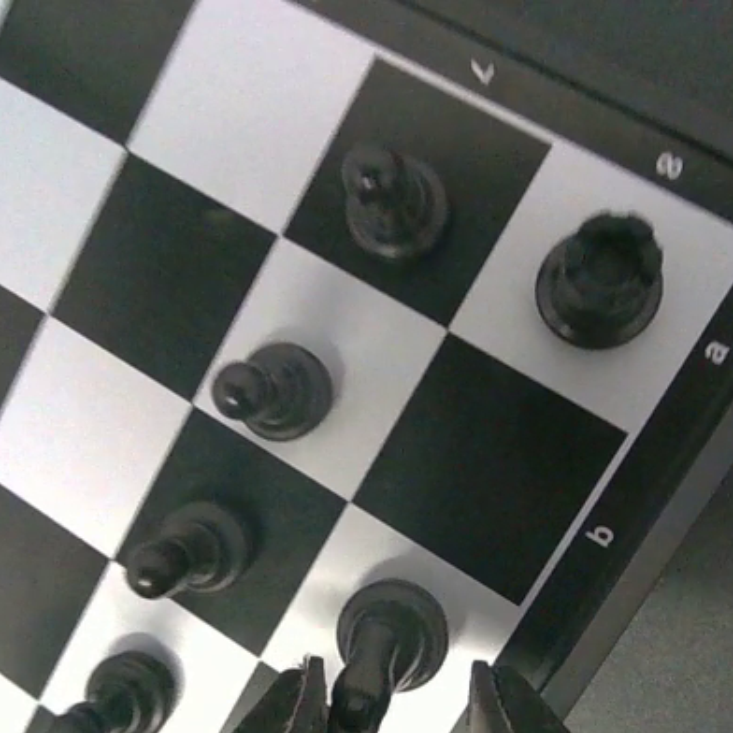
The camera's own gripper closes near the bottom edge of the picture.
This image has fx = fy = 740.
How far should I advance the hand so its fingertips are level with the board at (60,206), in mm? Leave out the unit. 60
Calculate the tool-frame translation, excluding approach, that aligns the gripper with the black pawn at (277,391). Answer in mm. left 17; up 34
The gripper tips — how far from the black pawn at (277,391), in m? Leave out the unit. 0.046
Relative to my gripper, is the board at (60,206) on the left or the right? left
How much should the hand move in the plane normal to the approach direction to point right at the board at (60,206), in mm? left 59; up 55
